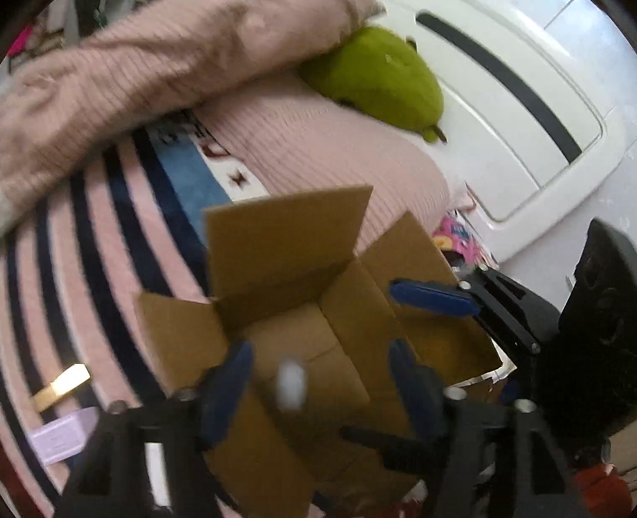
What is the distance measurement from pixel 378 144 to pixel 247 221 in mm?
360

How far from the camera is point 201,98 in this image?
0.36m

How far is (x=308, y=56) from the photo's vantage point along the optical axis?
0.39 meters

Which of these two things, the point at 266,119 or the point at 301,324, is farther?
the point at 266,119

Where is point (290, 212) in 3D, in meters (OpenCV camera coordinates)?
(-0.018, -0.029, 0.160)

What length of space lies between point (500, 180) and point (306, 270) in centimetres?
54.9

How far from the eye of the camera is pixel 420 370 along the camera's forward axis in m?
0.09

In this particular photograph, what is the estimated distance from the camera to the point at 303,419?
233 millimetres

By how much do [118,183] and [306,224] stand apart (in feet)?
1.05

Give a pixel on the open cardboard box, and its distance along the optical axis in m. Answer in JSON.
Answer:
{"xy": [280, 252], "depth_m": 0.180}

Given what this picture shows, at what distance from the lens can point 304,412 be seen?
0.24 meters

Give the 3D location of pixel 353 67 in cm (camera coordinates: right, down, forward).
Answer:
(6.8, -38.2, 40.7)

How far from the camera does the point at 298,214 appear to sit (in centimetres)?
16.6

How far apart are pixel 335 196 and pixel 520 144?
55.9cm

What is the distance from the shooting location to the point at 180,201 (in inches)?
12.48

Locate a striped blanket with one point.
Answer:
(91,260)

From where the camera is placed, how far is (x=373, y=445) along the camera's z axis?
0.09 metres

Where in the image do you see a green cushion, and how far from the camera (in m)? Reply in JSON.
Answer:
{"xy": [376, 83], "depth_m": 0.412}

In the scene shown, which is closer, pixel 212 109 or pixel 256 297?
pixel 256 297

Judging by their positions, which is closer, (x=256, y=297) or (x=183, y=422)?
(x=183, y=422)
